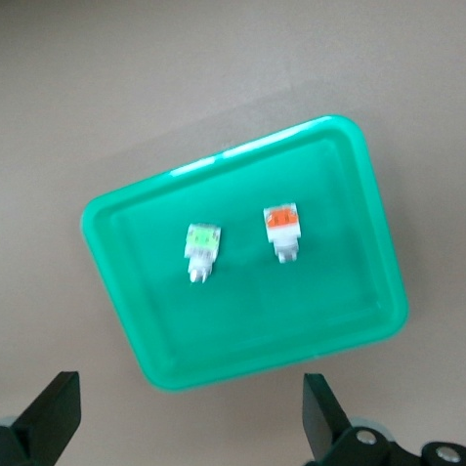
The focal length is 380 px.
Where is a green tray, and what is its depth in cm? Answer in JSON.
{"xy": [341, 294], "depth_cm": 45.8}
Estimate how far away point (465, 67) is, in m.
0.39
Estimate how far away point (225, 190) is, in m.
0.44
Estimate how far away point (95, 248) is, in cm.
44.7
